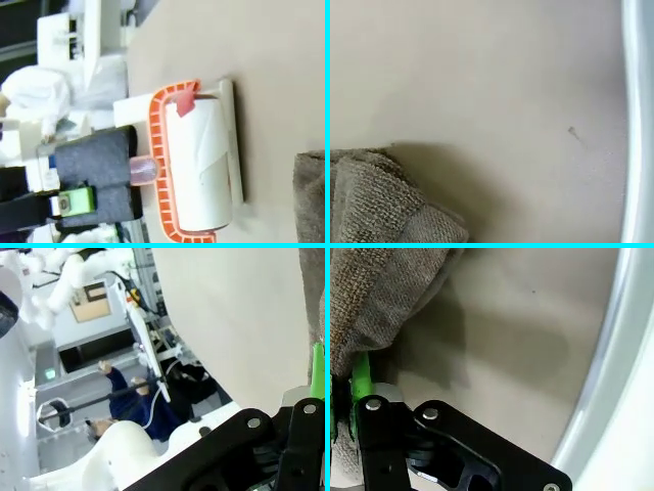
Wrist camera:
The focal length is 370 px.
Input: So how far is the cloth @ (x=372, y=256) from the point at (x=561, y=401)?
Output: ~11.1 cm
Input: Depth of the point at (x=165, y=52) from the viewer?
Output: The camera is 40.0 cm from the point at (x=165, y=52).
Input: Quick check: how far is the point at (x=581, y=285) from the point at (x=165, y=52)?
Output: Close to 49.4 cm.
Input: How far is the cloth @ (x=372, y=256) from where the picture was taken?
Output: 12.1 cm, roughly.
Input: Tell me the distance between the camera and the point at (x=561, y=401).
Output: About 13.4 cm.
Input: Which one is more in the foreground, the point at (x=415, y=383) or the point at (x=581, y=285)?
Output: the point at (x=581, y=285)
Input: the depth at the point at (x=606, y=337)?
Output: It's about 9.1 cm away.
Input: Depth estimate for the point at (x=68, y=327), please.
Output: That's 454.6 cm.
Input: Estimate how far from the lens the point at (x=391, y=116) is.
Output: Maybe 17.1 cm.
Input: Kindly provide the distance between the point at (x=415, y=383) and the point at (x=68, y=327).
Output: Looks like 591.3 cm.
